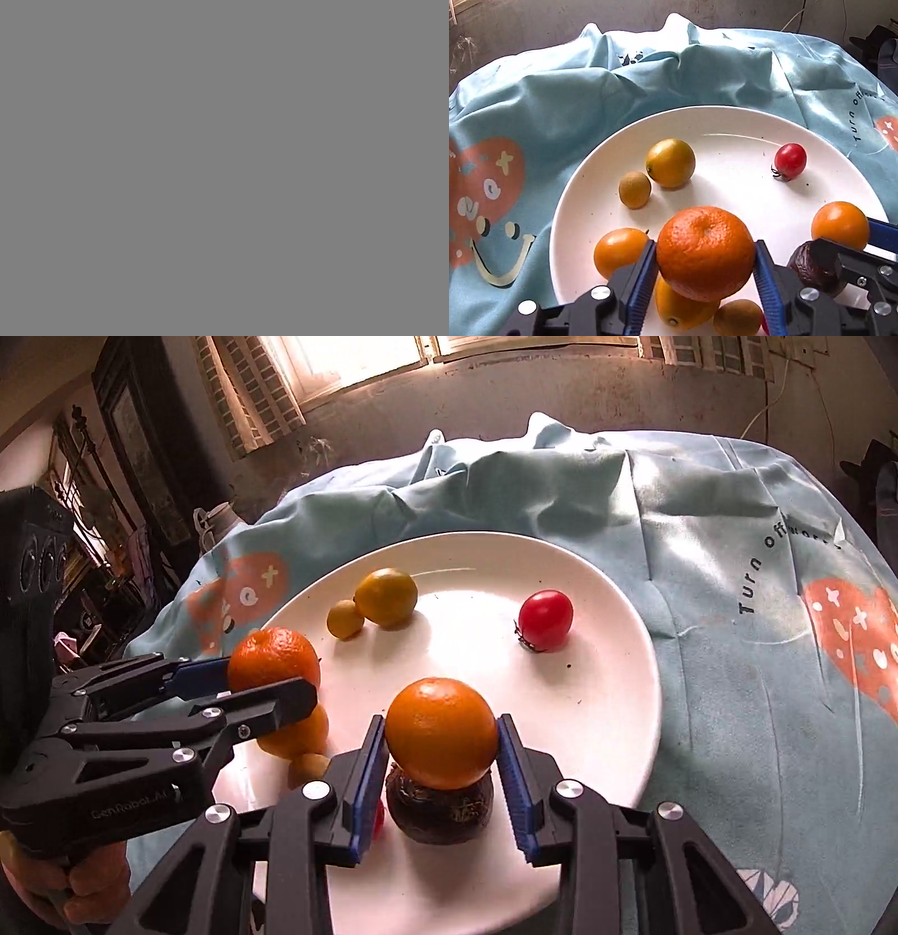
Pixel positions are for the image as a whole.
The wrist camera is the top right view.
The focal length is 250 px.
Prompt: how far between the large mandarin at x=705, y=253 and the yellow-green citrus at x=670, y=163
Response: ~10.4 cm

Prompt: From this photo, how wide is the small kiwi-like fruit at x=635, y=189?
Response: ~2.5 cm

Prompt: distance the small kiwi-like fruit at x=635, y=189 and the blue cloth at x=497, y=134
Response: ~14.6 cm

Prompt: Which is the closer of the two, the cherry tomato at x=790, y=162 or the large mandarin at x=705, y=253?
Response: The large mandarin

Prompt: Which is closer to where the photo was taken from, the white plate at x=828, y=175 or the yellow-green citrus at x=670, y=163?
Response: The yellow-green citrus

